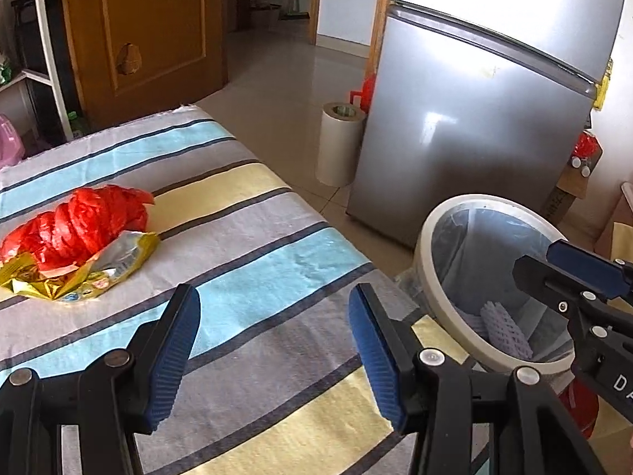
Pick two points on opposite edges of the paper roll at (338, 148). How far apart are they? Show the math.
True size ≈ 27.3 cm
Endpoints: (334, 186), (345, 103)
Size in the image = √((345 - 334)² + (186 - 103)²) = 84 px
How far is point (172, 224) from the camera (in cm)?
26.1
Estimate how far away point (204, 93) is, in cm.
157.3
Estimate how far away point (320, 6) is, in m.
2.257
